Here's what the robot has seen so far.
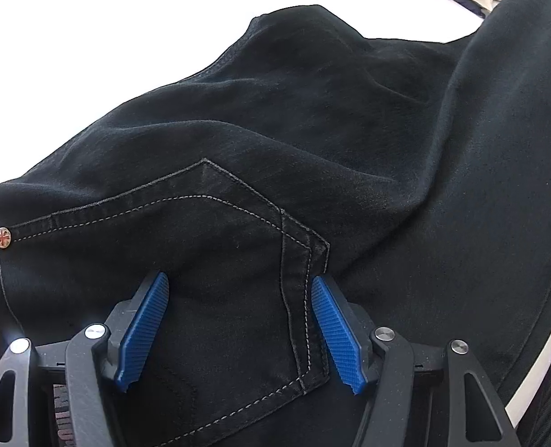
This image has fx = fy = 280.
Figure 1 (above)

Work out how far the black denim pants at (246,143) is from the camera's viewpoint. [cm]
11.4
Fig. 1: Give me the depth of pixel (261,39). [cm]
14.5
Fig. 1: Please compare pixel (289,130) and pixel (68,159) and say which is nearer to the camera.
pixel (68,159)
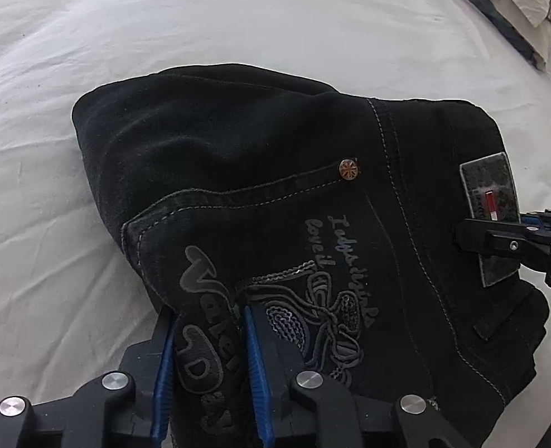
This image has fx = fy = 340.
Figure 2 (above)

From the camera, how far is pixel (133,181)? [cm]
12.6
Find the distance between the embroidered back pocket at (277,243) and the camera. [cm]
14.4
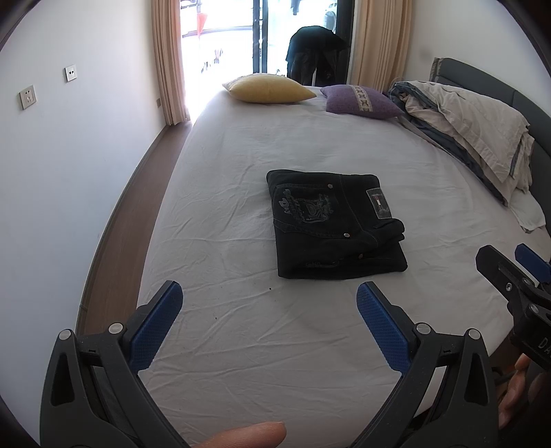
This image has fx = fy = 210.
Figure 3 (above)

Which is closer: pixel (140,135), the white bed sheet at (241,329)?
white bed sheet at (241,329)
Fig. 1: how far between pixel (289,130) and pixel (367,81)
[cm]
7.0
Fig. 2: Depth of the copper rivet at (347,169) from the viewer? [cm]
17.1
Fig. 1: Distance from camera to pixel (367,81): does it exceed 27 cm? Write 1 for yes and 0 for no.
0
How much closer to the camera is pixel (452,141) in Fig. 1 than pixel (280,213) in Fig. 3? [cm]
20.4
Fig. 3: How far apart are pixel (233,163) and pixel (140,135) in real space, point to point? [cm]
171.4
